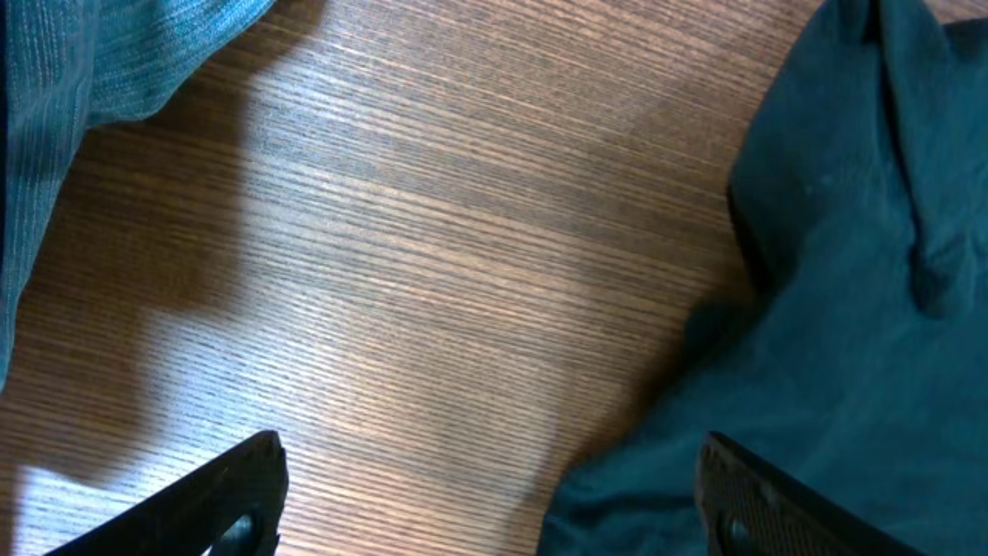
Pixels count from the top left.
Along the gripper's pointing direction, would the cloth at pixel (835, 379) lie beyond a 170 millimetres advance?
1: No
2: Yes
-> 1: No
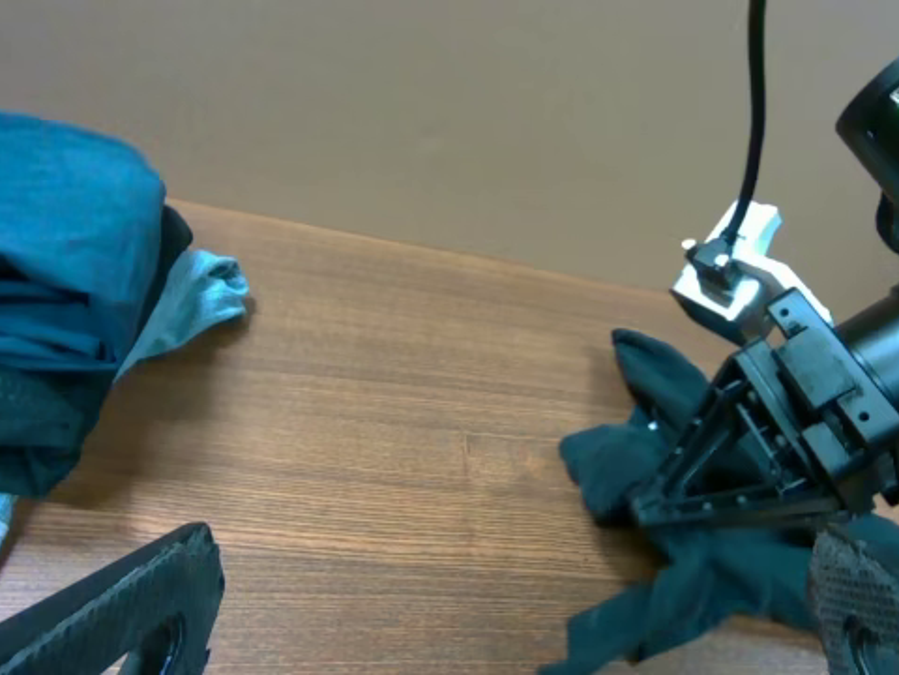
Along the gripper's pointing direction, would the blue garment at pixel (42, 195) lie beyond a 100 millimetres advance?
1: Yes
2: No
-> 1: Yes
